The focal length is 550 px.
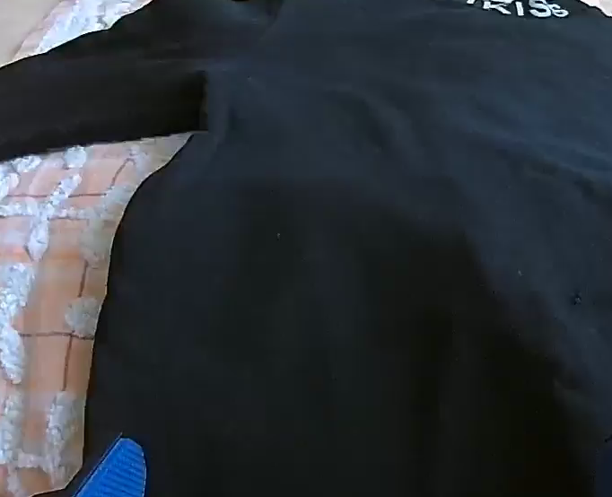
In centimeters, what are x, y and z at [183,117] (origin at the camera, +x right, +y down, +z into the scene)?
(-6.9, -7.4, 30.1)

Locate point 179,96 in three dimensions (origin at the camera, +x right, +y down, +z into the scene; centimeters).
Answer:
(-7.4, -8.8, 30.7)

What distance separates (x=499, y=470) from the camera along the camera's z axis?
0.166 metres

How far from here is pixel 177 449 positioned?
0.598 feet

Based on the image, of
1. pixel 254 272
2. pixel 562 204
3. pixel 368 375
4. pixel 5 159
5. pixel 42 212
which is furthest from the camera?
pixel 5 159

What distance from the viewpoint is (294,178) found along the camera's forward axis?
0.239m

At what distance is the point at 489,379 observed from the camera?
182 mm

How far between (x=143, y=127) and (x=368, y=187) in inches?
5.66

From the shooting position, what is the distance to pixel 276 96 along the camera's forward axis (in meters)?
0.283

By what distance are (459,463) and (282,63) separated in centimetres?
23.7

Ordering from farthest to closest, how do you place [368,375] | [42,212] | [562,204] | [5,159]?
[5,159]
[42,212]
[562,204]
[368,375]

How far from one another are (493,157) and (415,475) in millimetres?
159

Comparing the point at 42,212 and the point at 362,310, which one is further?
the point at 42,212

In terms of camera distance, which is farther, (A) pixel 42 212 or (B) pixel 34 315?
(A) pixel 42 212

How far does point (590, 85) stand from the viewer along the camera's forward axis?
1.037ft

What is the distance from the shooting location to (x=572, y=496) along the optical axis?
15.7 centimetres

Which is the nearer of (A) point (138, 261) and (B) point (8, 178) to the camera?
(A) point (138, 261)

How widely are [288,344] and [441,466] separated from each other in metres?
0.069

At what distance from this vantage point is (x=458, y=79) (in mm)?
306

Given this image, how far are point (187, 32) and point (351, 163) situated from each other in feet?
0.596

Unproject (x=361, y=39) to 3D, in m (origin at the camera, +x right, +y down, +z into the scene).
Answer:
(0.033, -0.133, 0.334)

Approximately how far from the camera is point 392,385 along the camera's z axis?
18.5 centimetres
